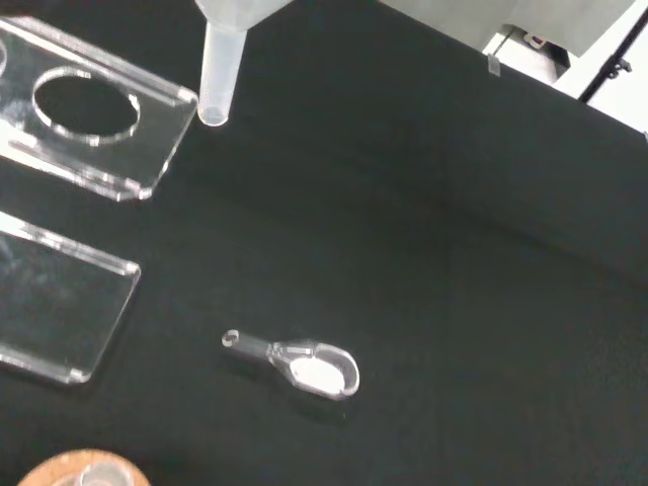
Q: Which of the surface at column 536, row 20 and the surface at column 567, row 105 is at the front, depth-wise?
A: surface at column 567, row 105
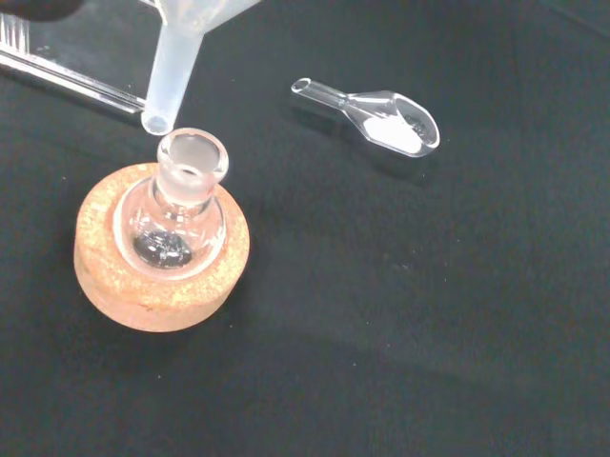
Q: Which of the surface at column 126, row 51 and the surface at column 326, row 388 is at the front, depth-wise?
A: surface at column 326, row 388
